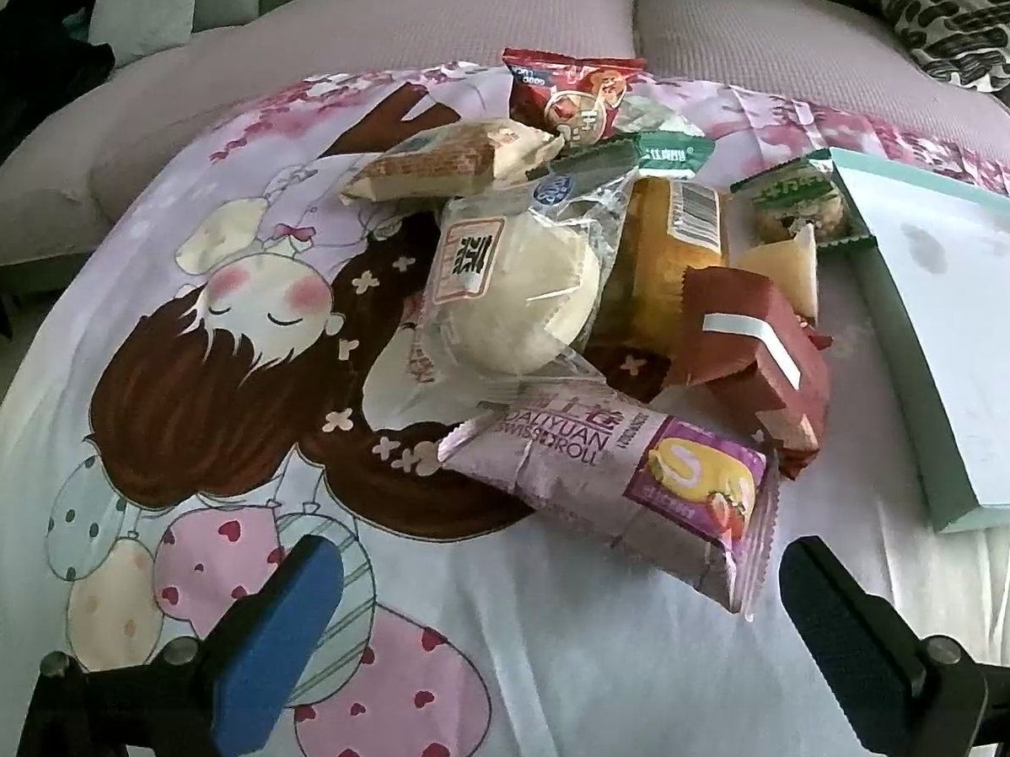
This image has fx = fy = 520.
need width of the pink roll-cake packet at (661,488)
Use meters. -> 0.042 meters
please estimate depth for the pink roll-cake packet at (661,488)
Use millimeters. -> 142 millimeters
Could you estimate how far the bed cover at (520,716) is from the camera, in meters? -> 0.138 meters
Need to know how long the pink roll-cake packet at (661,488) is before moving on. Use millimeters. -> 94 millimeters
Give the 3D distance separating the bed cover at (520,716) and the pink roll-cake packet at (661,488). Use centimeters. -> 8.4 centimeters
